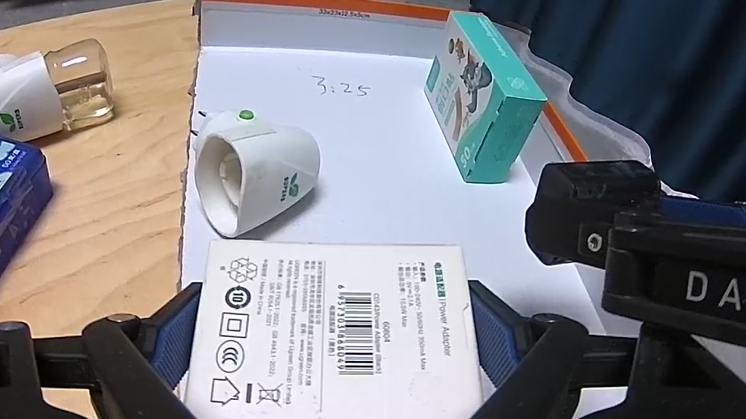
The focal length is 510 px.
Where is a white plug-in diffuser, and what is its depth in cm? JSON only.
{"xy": [257, 177], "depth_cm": 22.0}
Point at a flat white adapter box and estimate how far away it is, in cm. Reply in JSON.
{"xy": [335, 334], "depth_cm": 11.5}
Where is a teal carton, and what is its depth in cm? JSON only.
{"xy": [482, 119], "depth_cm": 28.0}
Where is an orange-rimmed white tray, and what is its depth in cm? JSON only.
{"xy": [373, 20], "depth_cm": 37.2}
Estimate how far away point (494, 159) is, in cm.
29.2
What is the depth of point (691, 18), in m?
0.836
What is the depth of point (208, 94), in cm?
32.5
